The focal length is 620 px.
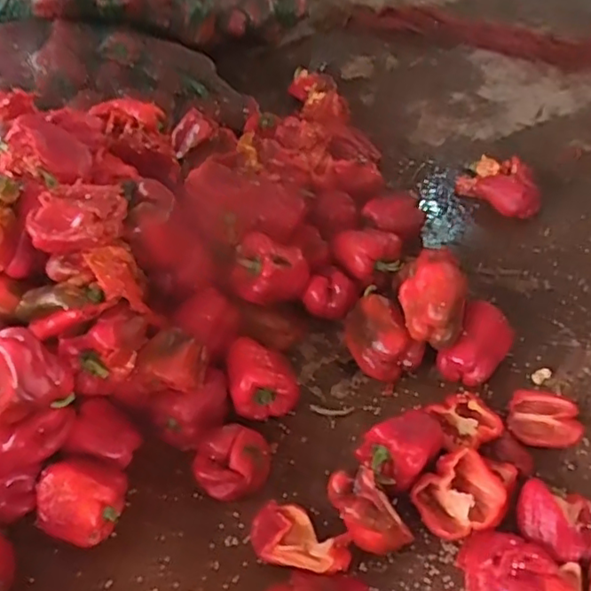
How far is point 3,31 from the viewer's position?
1.121 metres

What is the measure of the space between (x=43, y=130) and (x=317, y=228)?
0.419m

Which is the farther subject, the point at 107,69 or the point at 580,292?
the point at 107,69

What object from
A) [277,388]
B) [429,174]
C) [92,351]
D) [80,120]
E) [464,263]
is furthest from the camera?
[429,174]

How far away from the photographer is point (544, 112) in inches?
52.41

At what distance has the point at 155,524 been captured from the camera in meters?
0.759

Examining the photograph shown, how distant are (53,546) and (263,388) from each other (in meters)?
0.312

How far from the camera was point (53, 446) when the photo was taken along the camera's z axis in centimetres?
74.5

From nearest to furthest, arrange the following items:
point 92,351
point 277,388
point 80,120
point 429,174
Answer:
1. point 92,351
2. point 277,388
3. point 80,120
4. point 429,174

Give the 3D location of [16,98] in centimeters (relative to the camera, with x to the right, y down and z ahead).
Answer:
(-45.3, -32.0, 100.6)

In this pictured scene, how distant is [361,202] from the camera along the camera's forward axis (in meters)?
1.012

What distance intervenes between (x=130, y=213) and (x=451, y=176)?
63.0 cm

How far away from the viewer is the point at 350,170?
0.994 metres

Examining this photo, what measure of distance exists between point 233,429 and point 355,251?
33.2cm

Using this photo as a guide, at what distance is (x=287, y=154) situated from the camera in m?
1.002

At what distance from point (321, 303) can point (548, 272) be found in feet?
1.261

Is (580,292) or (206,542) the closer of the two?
(206,542)

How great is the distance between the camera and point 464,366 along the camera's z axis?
0.843 m

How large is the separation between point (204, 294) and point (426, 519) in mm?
412

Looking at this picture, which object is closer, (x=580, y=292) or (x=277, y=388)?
(x=277, y=388)

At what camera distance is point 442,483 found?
0.732 m

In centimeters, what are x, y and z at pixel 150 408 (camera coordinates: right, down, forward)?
(-19.7, 15.4, 84.2)

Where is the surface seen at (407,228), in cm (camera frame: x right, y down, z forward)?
(19.3, -11.5, 106.8)
